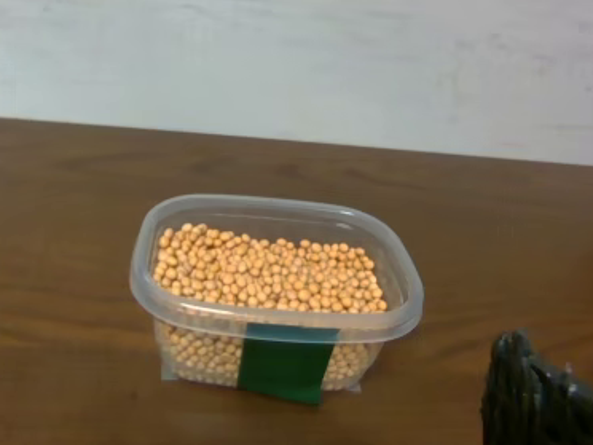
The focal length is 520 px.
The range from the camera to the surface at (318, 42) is 56.8 cm.
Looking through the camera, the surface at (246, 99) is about 58.8 cm away.
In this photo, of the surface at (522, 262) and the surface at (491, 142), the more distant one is the surface at (491, 142).
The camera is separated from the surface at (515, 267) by 48.2 cm.
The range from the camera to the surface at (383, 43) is 58.1 cm.
